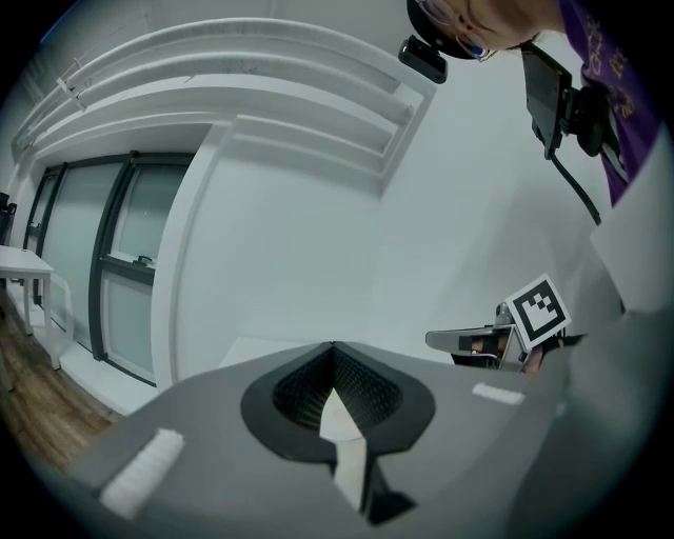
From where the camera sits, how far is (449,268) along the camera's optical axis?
43.3 cm

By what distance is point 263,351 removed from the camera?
0.534m

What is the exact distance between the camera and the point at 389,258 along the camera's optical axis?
2.444 feet

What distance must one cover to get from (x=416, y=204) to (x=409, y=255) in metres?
0.225

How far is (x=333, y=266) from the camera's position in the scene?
0.775 meters

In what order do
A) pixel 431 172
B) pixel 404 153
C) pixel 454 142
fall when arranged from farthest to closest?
pixel 404 153, pixel 431 172, pixel 454 142

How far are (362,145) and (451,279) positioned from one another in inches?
38.68

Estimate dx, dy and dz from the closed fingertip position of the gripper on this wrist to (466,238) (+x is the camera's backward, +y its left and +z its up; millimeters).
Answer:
(-281, -377, 141)

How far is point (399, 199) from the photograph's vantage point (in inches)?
28.97

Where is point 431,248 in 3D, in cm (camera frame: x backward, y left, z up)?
(-51.4, -33.9, 6.7)

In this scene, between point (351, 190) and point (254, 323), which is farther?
point (351, 190)

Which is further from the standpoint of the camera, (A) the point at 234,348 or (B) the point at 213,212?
(B) the point at 213,212

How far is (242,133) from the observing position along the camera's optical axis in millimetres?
657

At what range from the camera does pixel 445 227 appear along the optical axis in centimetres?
46.6

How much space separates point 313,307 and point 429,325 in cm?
49.4

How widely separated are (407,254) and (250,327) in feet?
2.478

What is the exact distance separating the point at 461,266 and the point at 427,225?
22.2 cm

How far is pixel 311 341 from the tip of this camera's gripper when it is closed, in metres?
0.692

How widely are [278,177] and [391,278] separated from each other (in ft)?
2.430

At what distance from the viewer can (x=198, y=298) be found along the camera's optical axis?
0.571 metres

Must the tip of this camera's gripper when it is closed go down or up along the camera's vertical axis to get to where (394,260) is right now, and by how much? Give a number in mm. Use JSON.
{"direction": "up", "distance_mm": 87}

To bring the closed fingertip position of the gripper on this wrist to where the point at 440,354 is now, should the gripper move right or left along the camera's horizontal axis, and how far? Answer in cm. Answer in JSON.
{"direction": "right", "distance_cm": 30.4}

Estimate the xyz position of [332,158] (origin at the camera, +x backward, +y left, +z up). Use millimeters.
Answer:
(-814, 22, 635)

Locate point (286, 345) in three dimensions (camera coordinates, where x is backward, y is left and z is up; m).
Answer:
(-0.632, 0.212, -0.338)

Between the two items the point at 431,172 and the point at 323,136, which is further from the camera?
the point at 323,136

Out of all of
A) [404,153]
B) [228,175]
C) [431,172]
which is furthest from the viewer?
[404,153]

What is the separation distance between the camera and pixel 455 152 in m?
0.429
